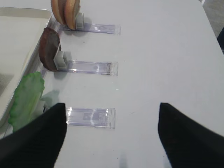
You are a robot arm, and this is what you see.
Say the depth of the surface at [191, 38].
19.1 in

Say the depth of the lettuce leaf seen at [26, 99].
10.4 in

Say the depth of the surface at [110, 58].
16.9 in

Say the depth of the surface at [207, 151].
2.5 in

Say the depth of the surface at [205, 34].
19.5 in

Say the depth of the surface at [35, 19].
20.2 in

